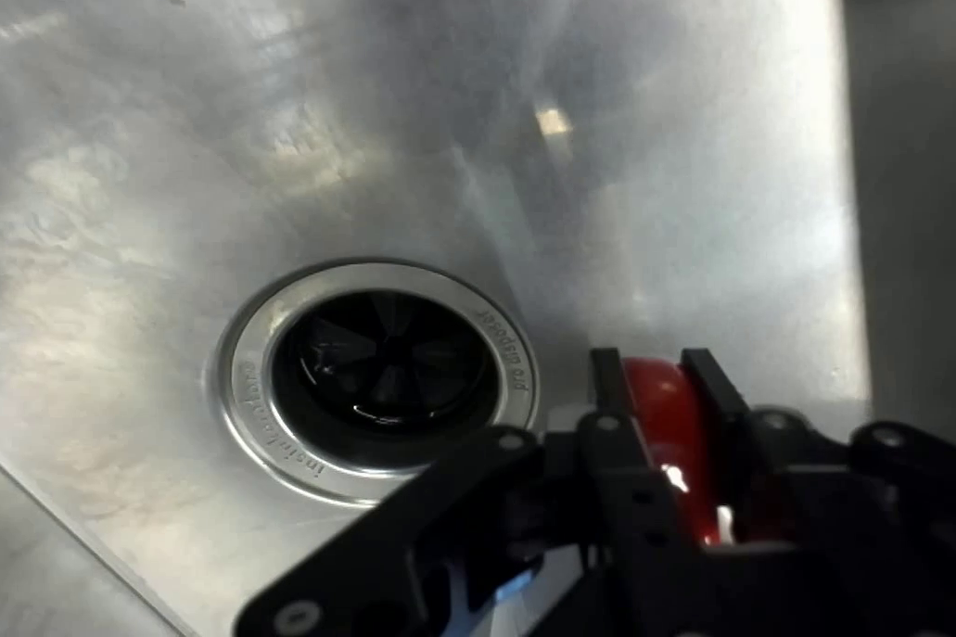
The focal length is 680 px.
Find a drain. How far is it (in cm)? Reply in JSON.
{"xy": [377, 362], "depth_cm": 28.7}
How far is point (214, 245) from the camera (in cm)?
22.0
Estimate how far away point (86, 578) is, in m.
0.271
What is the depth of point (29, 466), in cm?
25.4
